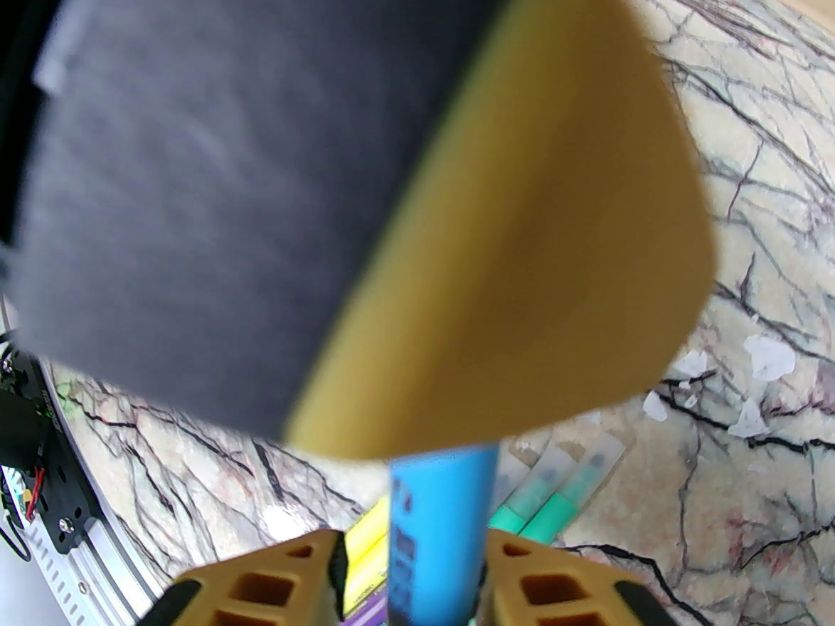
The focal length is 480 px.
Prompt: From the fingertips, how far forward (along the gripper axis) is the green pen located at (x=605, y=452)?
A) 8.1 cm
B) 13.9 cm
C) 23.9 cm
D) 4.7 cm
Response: A

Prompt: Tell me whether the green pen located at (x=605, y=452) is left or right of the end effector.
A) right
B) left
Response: A

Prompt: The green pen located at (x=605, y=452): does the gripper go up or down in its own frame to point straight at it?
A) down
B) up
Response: A

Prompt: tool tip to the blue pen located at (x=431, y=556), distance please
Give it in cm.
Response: 1.4 cm

